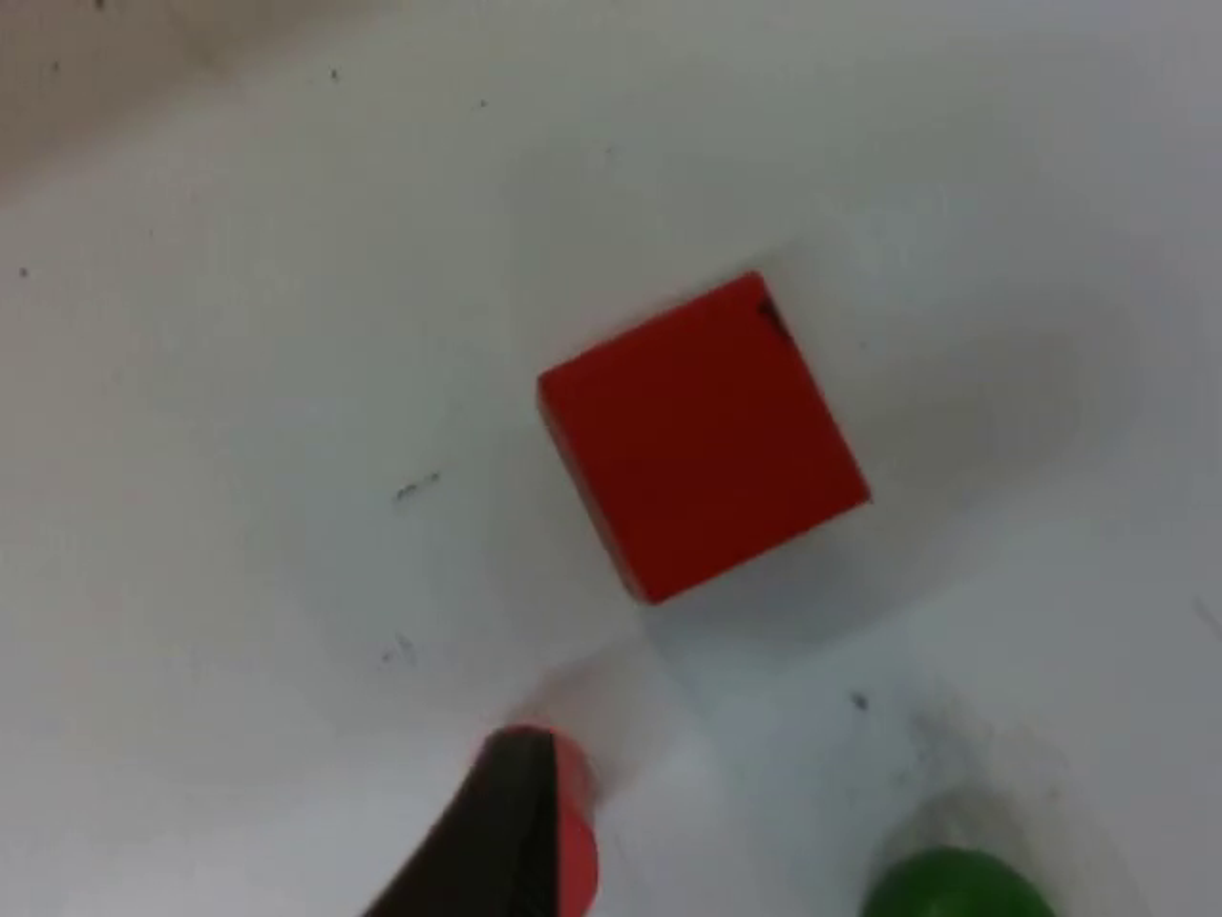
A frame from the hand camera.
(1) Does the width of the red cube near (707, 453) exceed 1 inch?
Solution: yep
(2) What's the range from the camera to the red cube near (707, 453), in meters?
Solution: Roughly 0.221 meters.
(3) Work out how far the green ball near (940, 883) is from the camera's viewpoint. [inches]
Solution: It's 9.3 inches away.
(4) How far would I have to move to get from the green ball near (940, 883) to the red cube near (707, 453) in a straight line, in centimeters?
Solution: I'd say 10.0 centimeters.
